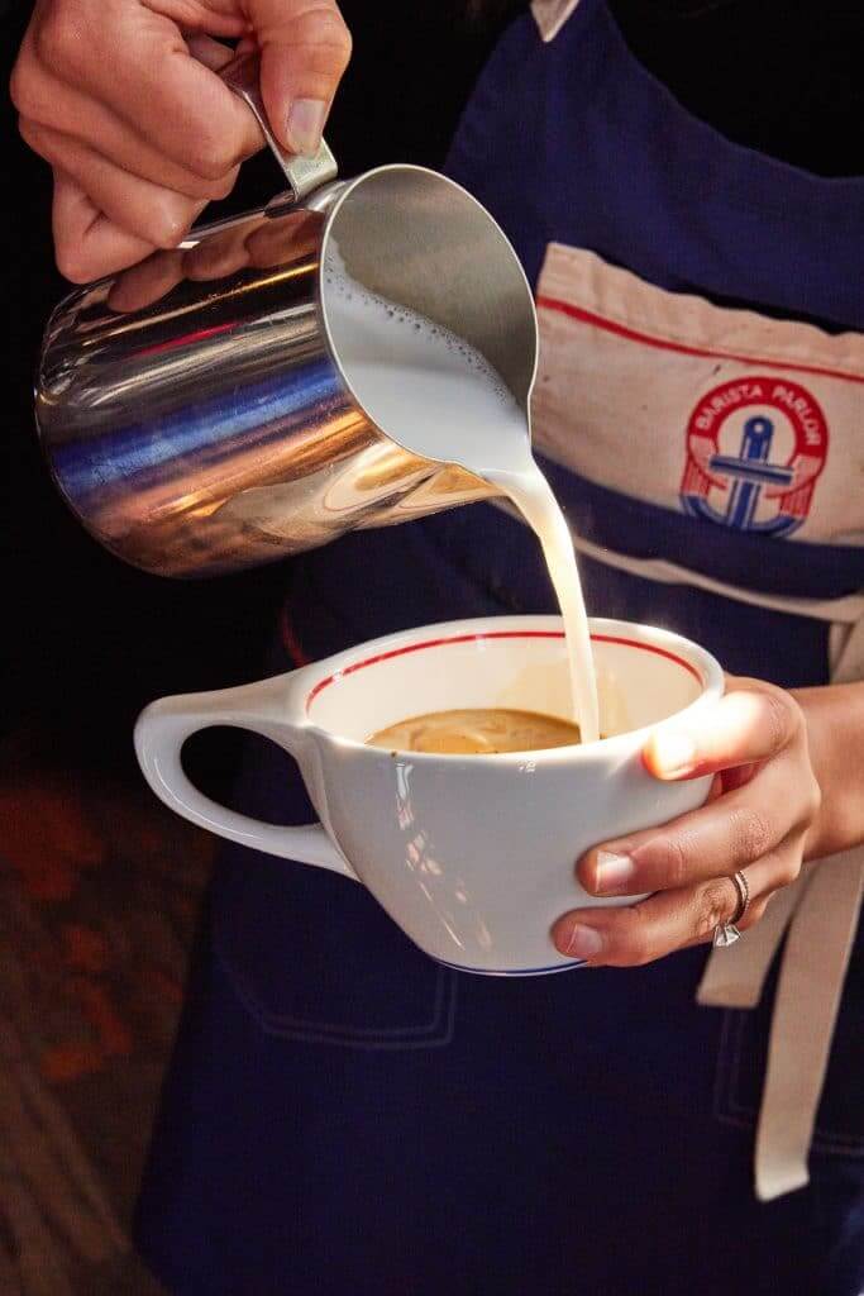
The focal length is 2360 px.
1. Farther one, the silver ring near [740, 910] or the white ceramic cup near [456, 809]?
The silver ring
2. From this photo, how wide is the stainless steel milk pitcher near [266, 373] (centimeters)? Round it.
8 centimeters
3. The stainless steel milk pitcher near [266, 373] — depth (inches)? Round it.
22 inches
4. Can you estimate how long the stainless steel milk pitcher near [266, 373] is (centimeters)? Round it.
13 centimeters
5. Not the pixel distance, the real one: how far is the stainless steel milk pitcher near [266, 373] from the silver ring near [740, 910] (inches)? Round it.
7 inches
